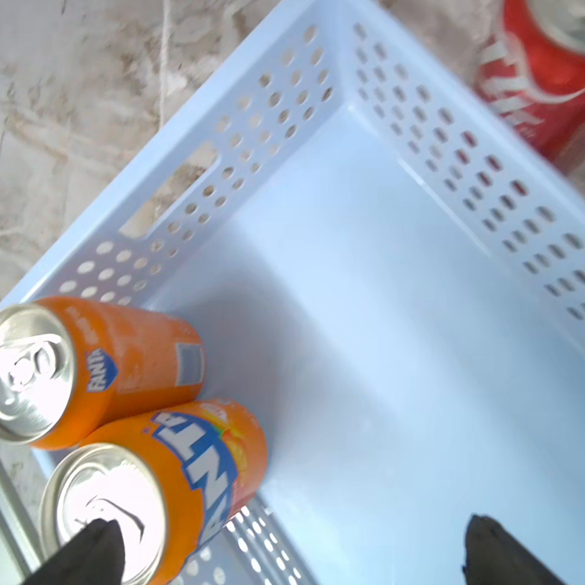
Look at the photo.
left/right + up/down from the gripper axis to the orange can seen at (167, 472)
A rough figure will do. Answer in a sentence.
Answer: It's 0.05 m left and 0.03 m down in the gripper's frame.
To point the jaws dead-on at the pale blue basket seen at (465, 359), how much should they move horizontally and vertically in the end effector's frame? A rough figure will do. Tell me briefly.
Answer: Go 0.10 m right and 0.04 m down.
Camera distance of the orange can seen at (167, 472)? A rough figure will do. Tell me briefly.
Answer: Roughly 0.15 m.
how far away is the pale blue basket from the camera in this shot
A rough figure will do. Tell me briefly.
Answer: 0.23 m, roughly.
